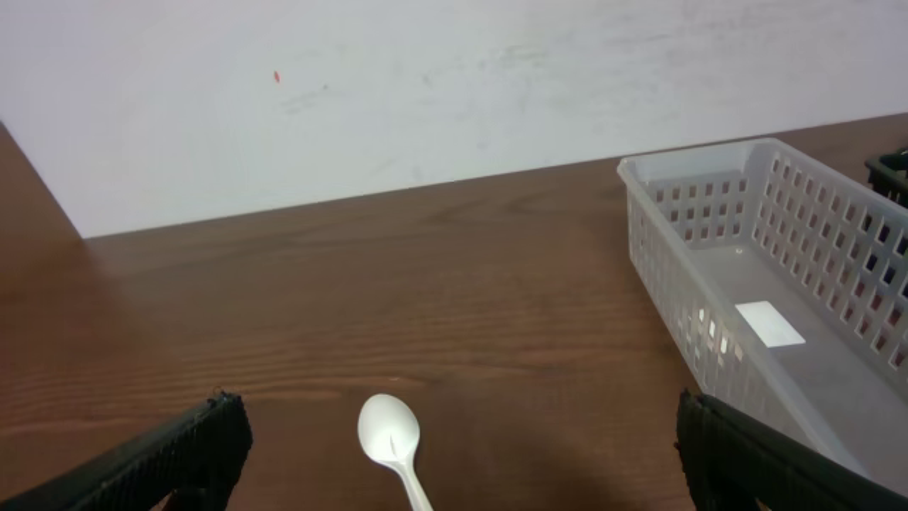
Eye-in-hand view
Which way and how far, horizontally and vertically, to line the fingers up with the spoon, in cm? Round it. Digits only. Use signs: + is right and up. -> -4, -16
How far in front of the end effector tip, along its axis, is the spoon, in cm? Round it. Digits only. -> 15
